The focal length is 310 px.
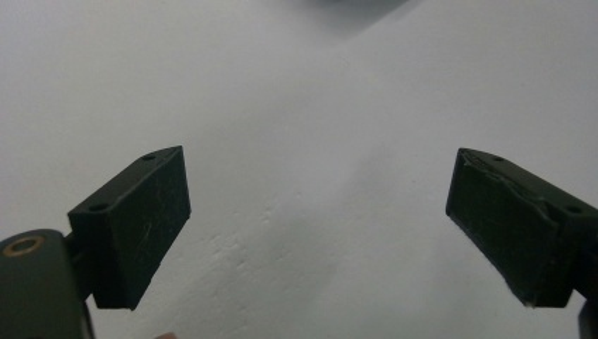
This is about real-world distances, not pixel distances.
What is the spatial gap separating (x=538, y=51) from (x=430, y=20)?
0.068 m

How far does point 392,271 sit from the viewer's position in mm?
132

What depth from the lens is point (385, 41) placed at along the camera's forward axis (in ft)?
0.643

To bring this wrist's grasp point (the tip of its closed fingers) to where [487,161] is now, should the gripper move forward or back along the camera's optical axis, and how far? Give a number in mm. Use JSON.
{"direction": "back", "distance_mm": 24}

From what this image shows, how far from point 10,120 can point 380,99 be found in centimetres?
21.2

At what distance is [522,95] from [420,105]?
0.059 m

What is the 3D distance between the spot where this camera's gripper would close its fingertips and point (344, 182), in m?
0.049

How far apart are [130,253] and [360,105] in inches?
5.46

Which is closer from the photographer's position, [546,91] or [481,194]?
[481,194]

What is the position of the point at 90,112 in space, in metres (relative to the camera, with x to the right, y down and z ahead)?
(-0.121, -0.033, 0.176)

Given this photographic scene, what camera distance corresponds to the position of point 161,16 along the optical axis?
0.704 feet

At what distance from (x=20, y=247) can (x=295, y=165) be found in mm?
111

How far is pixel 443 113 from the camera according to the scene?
170 mm

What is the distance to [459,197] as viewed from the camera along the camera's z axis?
9.3 cm

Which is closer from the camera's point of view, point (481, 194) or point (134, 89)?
point (481, 194)

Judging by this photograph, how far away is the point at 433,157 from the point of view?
0.516ft

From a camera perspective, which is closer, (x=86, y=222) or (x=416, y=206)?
(x=86, y=222)

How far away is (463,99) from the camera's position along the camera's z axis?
0.570ft

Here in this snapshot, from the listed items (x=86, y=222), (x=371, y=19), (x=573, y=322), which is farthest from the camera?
(x=371, y=19)

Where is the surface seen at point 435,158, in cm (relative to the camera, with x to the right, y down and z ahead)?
(7.0, -0.6, 15.7)

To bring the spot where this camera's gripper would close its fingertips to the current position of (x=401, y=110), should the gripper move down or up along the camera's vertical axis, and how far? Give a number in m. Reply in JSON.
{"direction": "up", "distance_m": 0.028}

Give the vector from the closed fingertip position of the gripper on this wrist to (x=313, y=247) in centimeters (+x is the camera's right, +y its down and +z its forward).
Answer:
(0.2, 4.0, 3.0)

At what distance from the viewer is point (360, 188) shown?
0.151 metres

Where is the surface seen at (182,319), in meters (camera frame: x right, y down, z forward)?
(-0.048, 0.062, 0.126)

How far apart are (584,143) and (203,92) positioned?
0.209 meters

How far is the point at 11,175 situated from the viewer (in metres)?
0.158

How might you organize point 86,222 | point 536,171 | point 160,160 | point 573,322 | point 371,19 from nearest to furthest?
1. point 86,222
2. point 160,160
3. point 573,322
4. point 536,171
5. point 371,19
